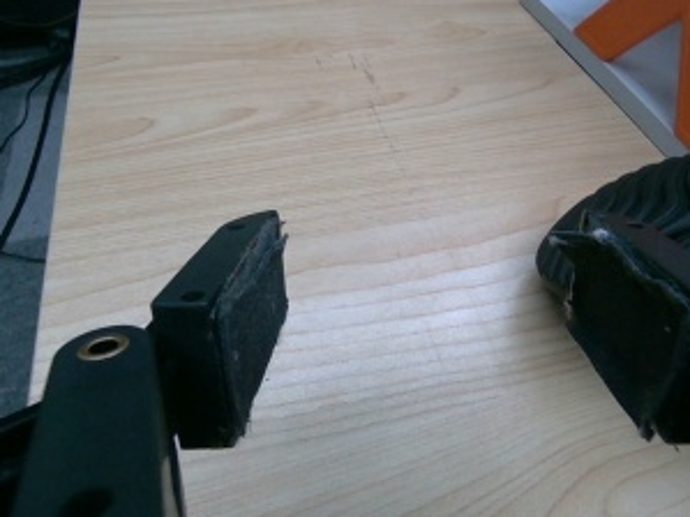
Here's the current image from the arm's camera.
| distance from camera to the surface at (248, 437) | 16 cm |
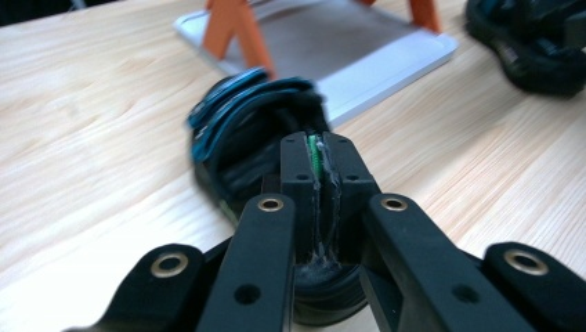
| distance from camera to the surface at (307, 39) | 35 cm |
